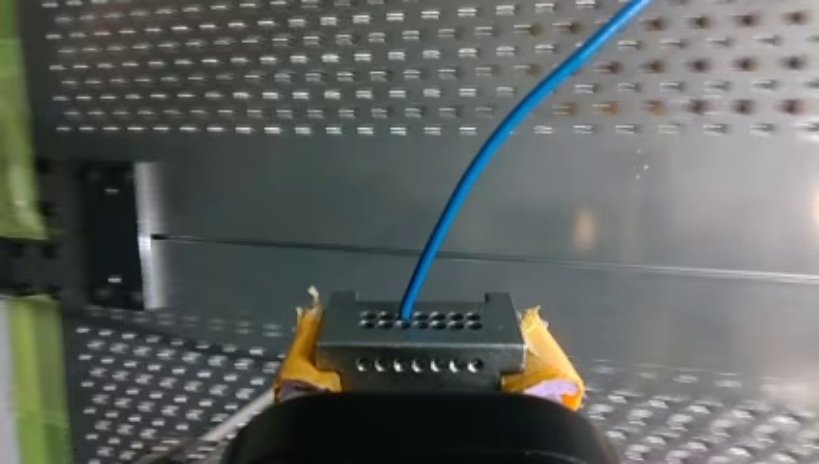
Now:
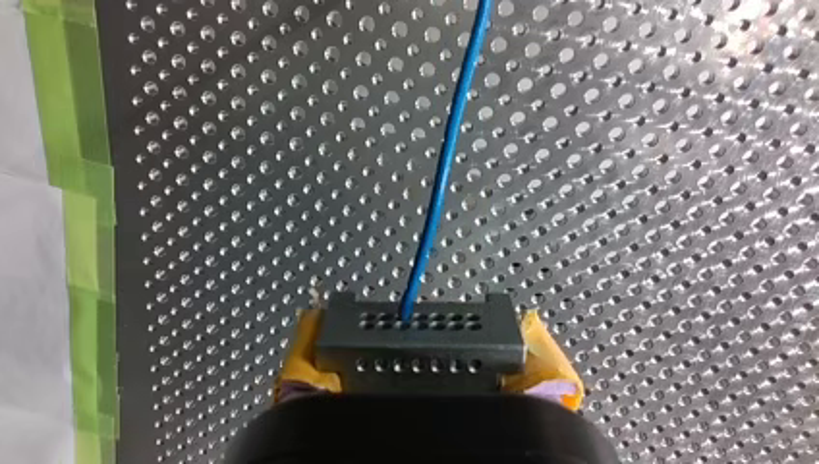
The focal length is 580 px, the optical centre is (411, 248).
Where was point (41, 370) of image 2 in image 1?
out of view
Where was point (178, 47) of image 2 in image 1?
[122, 444]
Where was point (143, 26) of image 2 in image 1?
[96, 426]
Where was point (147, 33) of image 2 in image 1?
[99, 433]
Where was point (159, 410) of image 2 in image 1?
out of view
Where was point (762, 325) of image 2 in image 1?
out of view
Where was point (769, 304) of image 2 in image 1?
out of view
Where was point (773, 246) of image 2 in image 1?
out of view
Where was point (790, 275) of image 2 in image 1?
out of view
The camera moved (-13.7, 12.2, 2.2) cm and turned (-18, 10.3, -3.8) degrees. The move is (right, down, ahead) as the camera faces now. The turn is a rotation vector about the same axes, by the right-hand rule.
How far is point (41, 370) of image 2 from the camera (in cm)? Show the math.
Same point in image 1: out of view, so can't triangulate
Estimated depth: about 51.2 cm
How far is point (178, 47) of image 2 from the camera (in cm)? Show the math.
Same point in image 1: (122, 444)
Lens distortion: small
Corrected for the turn = (122, 444) rotated by (18, -10.3, 3.8) degrees = (-10, 241)
Shift in y = 241 - 47 = 194 px
Pixels from centre = 241 - 248 = -7 px
Depth = (focal length * move down - pixels from centre * move ahead) / shift = (580 * 12.2 - (-7) * 2.2) / 194 = (7076 - (-15.4)) / 194 = 7091.4 / 194 = 36.6 cm
